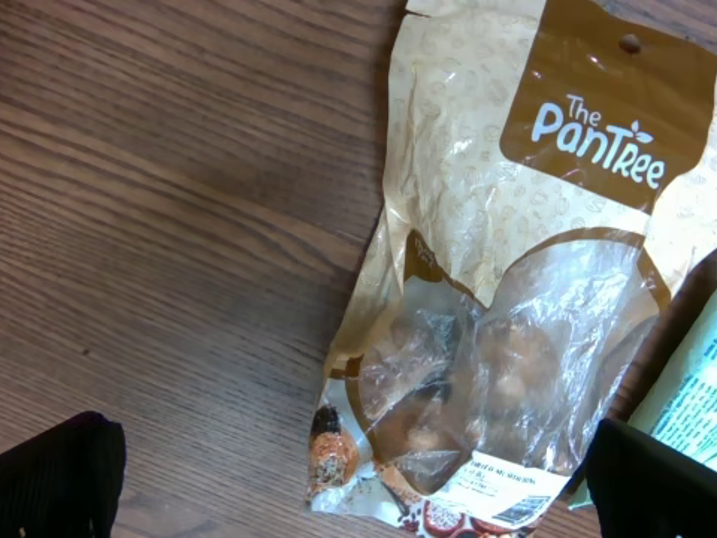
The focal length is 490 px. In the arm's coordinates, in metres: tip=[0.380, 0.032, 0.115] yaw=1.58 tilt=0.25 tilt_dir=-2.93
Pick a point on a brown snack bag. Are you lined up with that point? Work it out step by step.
Brown snack bag: pixel (589, 141)
Where the gripper would land: (358, 295)
Offset right in the picture: about 0.077 m
Offset up in the picture: about 0.061 m
Picture right, in the arm's axes = (cos(yaw), sin(yaw)) = (cos(1.58), sin(1.58)) = (-0.009, 1.000)
Picture up, in the arm's axes = (-sin(yaw), cos(yaw)) = (-1.000, -0.009)
Move = offset right * picture right + offset up * picture up = 0.077 * (-0.009, 1.000) + 0.061 * (-1.000, -0.009) = (-0.062, 0.076) m
New position = tip + move = (0.380, 0.032) + (-0.062, 0.076) = (0.318, 0.108) m
Length of the move = sqrt((-0.062)^2 + 0.076^2) = 0.098 m
Lined up (within 0.02 m)? 0.098 >= 0.02, so no
